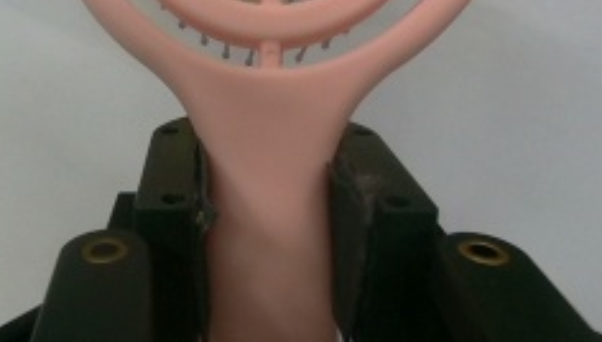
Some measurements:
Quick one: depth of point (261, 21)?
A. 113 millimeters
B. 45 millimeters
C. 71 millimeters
C
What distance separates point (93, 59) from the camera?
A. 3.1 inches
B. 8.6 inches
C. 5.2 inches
B
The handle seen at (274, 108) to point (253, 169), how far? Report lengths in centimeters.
0.9 centimeters
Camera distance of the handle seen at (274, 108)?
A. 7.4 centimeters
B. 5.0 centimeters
A
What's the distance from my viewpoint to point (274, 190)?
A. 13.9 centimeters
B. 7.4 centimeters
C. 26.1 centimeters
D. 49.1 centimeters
B
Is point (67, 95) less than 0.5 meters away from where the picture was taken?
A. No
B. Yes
B
